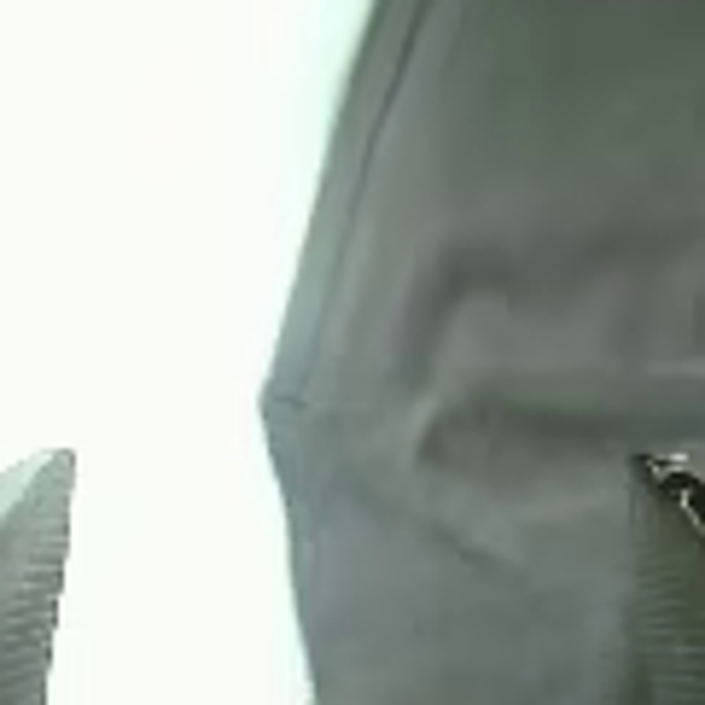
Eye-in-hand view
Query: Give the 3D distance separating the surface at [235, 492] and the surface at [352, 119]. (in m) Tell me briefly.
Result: Around 0.078 m, point to point.
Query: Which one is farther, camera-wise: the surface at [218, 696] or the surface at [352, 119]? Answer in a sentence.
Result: The surface at [218, 696] is further away.
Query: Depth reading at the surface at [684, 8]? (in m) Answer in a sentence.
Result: Its depth is about 0.214 m.
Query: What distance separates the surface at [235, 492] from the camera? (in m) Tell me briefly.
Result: Roughly 0.250 m from the viewpoint.
